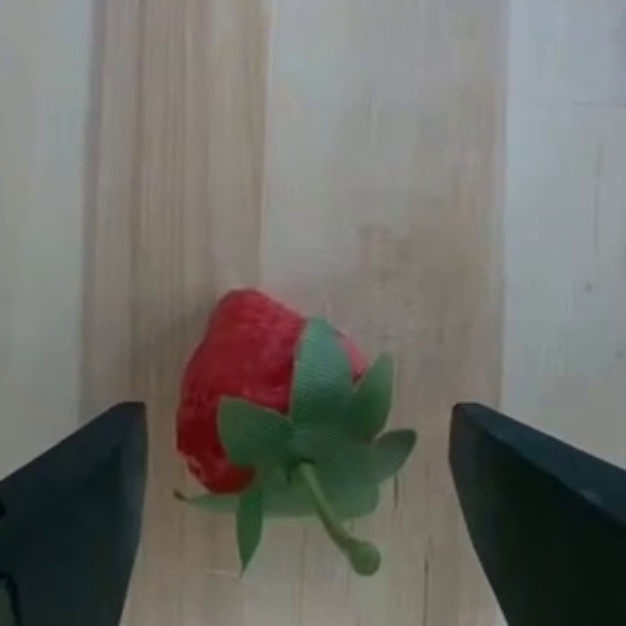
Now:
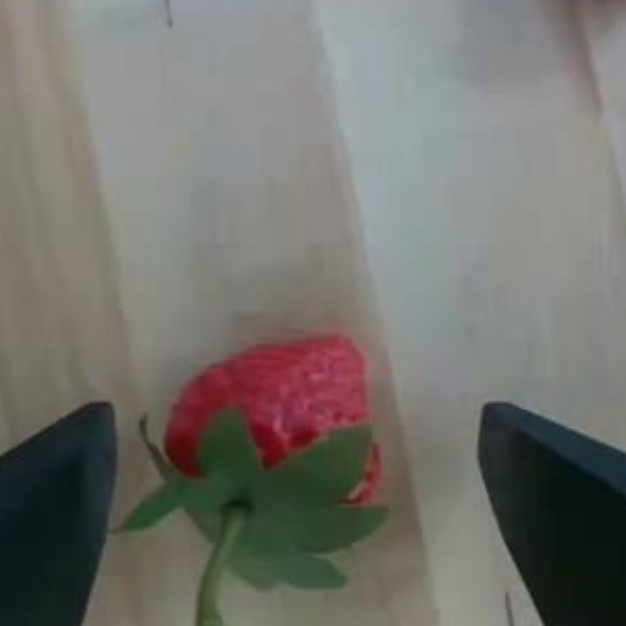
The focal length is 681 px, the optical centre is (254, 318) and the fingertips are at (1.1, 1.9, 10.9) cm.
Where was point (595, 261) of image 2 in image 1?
out of view
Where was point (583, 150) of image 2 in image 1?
out of view
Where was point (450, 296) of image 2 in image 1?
[576, 264]
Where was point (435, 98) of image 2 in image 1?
[602, 68]
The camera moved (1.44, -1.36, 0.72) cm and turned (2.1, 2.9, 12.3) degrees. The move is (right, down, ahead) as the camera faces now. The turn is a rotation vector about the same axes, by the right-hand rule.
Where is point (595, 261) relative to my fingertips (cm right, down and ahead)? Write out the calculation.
In image 1: out of view, so can't triangulate
Depth by eye ~ 11.4 cm
Right of the camera = (x - centre x) * depth / focal length = (595 - 254) * 11.4 / 681 = 5.7 cm
Down from the camera = (y - centre y) * depth / focal length = (261 - 318) * 11.4 / 681 = -1.0 cm
Offset = (right, down, depth) - fingertips = (5.7, -1.0, 11.4) - (1.1, 1.9, 10.9) = (4.6, -2.9, 0.5) cm
Would the fingertips close on that exact spot? no
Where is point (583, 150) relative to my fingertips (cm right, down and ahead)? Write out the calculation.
In image 1: out of view, so can't triangulate
Depth by eye ~ 11.6 cm
Right of the camera = (x - centre x) * depth / focal length = (583 - 254) * 11.6 / 681 = 5.6 cm
Down from the camera = (y - centre y) * depth / focal length = (150 - 318) * 11.6 / 681 = -2.9 cm
Offset = (right, down, depth) - fingertips = (5.6, -2.9, 11.6) - (1.1, 1.9, 10.9) = (4.5, -4.8, 0.7) cm
Would the fingertips close on that exact spot? no
